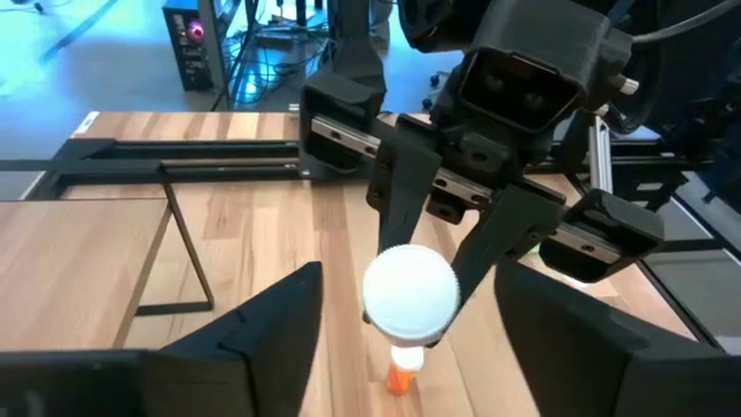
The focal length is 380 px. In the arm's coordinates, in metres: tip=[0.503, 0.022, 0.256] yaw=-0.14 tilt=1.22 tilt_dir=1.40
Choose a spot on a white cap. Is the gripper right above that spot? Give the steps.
White cap: pixel (408, 291)
Where the gripper would land: (408, 277)
Offset right in the image ≈ -0.001 m
Offset up in the image ≈ -0.008 m
Image right, in the arm's axes = (cos(yaw), sin(yaw)) = (cos(-0.14), sin(-0.14)) = (0.990, -0.140)
Image up, in the arm's axes = (-sin(yaw), cos(yaw)) = (0.140, 0.990)
Move = offset right * image right + offset up * image up = -0.001 * (0.990, -0.140) + (-0.008) * (0.140, 0.990) = (-0.002, -0.008) m
Target = tip + move = (0.503, 0.022) + (-0.002, -0.008) = (0.501, 0.014) m
Distance to move = sqrt((-0.002)^2 + (-0.008)^2) = 0.008 m
Lined up (within 0.02 m)? 0.008 < 0.02, so yes
